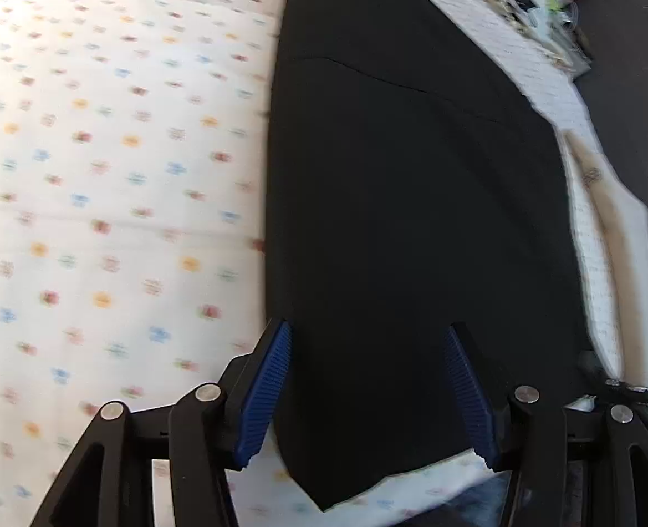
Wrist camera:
- Length of the straight line joining the surface at <373, 427> and the surface at <322, 479>?
[A] 0.033 m
[B] 0.019 m
- A
- how far is the surface at <330, 433> from the surface at <128, 274> in real life
[A] 0.051 m
[B] 0.111 m
- B
- I'd like the distance from the camera to the surface at <373, 427>.
[A] 0.140 m
[B] 0.073 m
- A
- At what distance from the camera does the surface at <311, 523> appear?
[A] 0.217 m
[B] 0.091 m
[C] 0.141 m
- C
- How far from the camera would you say the surface at <128, 274> is?
[A] 0.085 m
[B] 0.218 m
[C] 0.136 m
[D] 0.053 m
- C
- depth from camera for the surface at <322, 479>
[A] 0.125 m
[B] 0.054 m
[C] 0.082 m
- A
- How far does the surface at <330, 433> lie from the point of view of this shot?
[A] 0.203 m
[B] 0.130 m
- B
- Does the surface at <394, 434> fall at a range of less than 0.09 m from the camera?
[A] Yes
[B] No
- B
